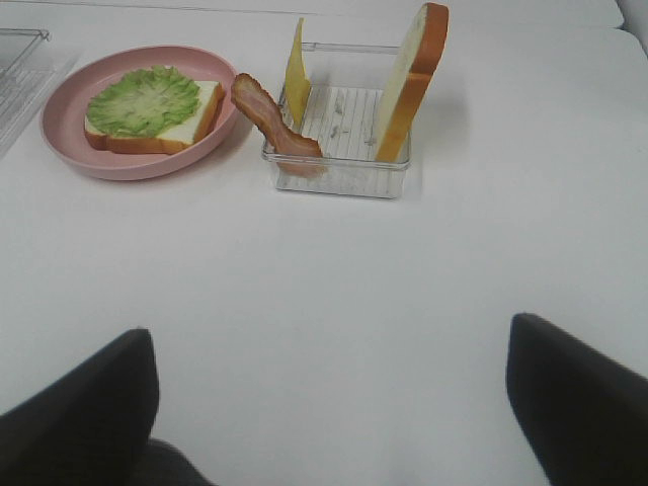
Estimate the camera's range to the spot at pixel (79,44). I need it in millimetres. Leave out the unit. 656
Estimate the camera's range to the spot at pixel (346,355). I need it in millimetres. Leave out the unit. 372
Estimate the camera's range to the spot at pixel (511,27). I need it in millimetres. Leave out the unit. 653
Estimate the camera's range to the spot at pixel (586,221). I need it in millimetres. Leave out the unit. 449
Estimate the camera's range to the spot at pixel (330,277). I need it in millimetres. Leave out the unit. 416
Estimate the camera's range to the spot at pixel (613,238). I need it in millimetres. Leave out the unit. 436
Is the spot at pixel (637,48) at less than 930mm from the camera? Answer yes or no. Yes
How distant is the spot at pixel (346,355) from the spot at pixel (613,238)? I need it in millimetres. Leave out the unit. 253
